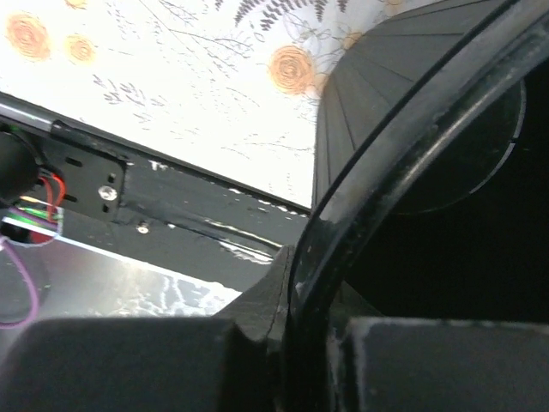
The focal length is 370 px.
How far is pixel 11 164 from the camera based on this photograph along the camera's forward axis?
32.1cm

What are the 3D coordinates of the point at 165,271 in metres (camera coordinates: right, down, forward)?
(-0.119, 0.073, 0.419)

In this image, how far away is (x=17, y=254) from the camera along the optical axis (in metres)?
0.421

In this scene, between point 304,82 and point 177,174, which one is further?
point 177,174

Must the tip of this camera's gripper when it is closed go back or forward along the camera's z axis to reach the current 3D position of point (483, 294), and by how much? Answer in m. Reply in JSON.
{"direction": "forward", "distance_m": 0.042}

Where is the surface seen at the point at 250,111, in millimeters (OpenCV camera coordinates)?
(-20, -84, 332)

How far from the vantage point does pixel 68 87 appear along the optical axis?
33.4cm

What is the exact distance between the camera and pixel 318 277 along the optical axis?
2.87 inches

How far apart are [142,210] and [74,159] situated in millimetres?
77

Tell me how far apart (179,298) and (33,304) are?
0.540 ft

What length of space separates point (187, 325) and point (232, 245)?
0.365 meters

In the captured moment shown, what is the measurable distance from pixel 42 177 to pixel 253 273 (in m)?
0.223

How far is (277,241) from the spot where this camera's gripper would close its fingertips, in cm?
24.4

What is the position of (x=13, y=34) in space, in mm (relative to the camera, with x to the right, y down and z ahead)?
(-211, -139, 317)

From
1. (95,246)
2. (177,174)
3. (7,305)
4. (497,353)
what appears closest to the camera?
(497,353)

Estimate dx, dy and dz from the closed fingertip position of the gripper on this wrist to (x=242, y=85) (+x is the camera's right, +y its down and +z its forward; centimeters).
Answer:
(-3.8, -12.3, 17.3)

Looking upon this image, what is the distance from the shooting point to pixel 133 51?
31.6 cm

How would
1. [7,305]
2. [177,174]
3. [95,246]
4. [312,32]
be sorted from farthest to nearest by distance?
[7,305] → [95,246] → [177,174] → [312,32]

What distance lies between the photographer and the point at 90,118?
0.346 m

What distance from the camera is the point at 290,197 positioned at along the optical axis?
369 millimetres

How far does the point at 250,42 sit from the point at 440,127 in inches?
10.92

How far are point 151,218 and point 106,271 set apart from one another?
0.093 m

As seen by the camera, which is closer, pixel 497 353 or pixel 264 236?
pixel 497 353

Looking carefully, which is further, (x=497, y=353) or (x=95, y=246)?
(x=95, y=246)

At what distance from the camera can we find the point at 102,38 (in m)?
0.313

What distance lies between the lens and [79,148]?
35.4 centimetres

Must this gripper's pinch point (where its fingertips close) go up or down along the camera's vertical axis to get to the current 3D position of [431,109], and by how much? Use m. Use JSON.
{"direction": "up", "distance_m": 0.037}
